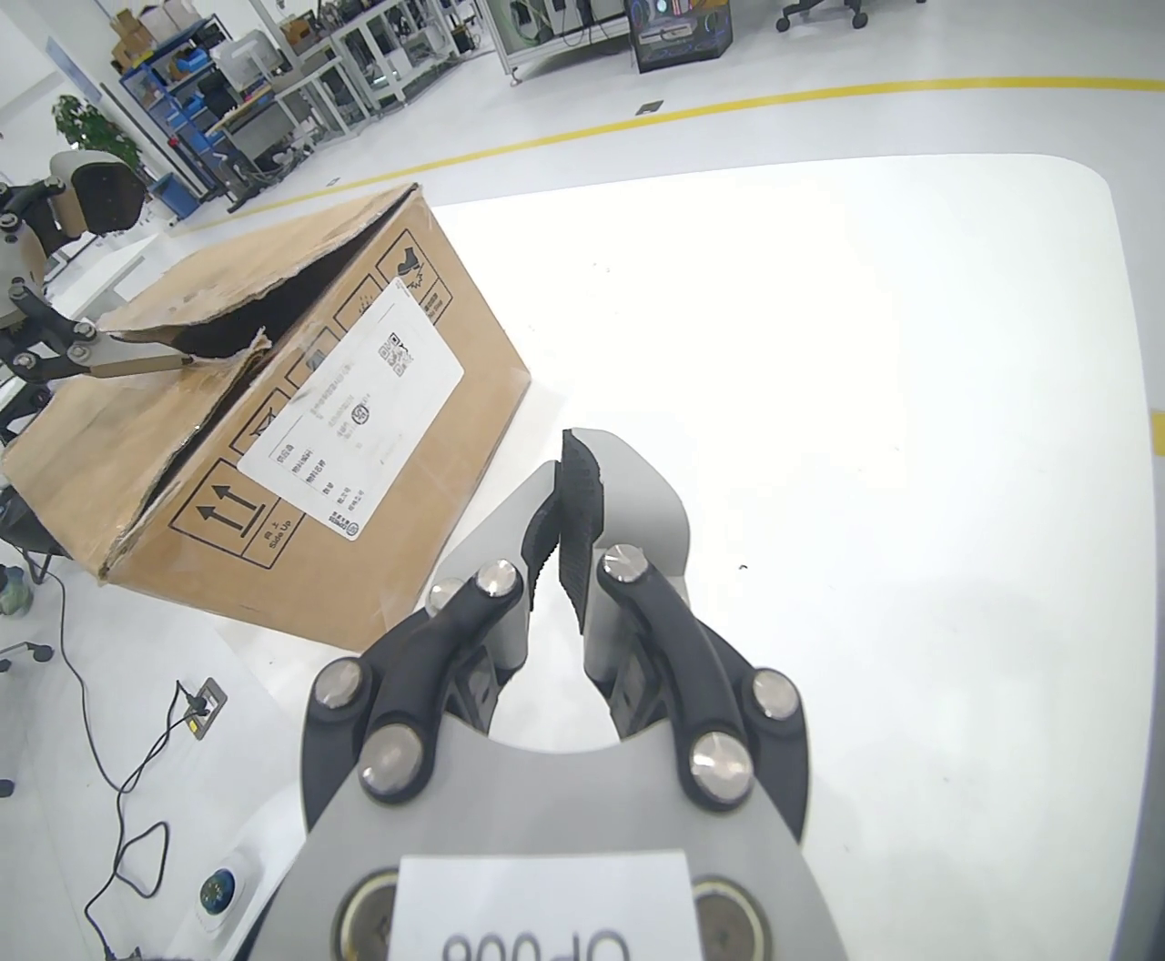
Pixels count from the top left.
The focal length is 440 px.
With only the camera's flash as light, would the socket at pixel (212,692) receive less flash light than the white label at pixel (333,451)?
Yes

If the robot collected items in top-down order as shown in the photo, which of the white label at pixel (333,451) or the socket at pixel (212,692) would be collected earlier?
The white label

